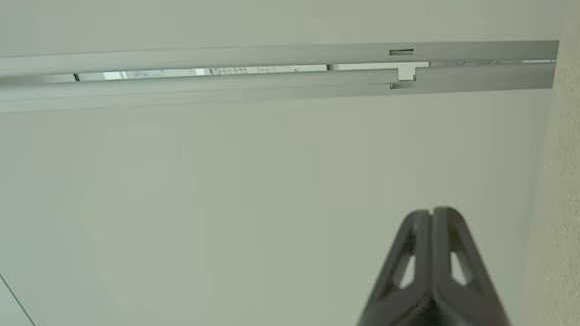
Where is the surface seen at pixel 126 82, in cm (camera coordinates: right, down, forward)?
(-21.4, -10.8, 74.0)

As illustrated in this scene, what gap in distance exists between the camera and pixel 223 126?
0.762 meters

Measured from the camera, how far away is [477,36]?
25.71 inches

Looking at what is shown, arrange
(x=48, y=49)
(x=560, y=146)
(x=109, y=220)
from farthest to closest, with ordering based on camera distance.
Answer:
(x=109, y=220)
(x=48, y=49)
(x=560, y=146)

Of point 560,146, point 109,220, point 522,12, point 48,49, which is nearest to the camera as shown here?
point 560,146

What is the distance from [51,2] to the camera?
0.705 meters

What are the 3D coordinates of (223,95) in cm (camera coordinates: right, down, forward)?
(-8.7, -9.3, 72.4)

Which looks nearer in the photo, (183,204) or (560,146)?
(560,146)

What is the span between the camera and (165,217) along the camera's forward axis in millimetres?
857

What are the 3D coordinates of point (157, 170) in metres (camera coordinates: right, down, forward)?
(-0.194, 0.013, 0.814)

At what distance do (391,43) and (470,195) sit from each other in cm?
29.4

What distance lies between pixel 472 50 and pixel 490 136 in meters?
0.142

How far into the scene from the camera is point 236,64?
0.705 meters

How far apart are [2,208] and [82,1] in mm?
380

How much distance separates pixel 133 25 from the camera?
0.705m

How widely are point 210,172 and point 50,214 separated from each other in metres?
0.270

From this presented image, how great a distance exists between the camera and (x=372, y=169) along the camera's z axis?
2.533ft

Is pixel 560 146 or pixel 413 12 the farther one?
pixel 413 12

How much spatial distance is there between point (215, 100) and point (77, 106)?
19.3 centimetres

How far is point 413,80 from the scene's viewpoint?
0.684 metres

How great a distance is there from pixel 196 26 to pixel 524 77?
1.503ft

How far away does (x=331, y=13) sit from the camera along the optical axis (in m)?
0.663

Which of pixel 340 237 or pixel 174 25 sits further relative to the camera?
pixel 340 237
